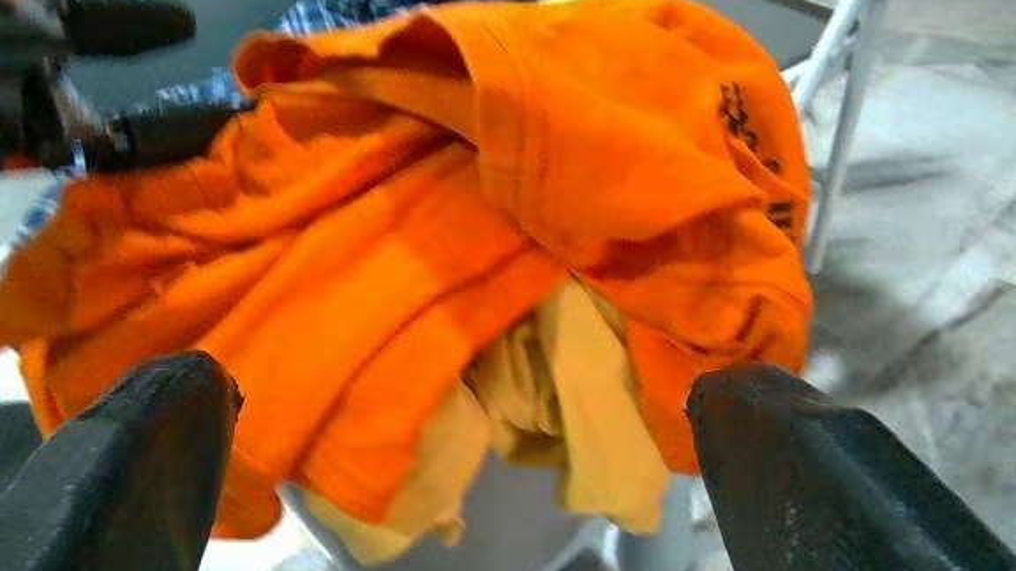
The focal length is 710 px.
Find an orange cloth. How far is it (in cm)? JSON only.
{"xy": [441, 161], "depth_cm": 26.7}
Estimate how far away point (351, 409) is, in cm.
23.9
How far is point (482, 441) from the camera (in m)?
0.264
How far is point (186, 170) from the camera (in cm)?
27.6
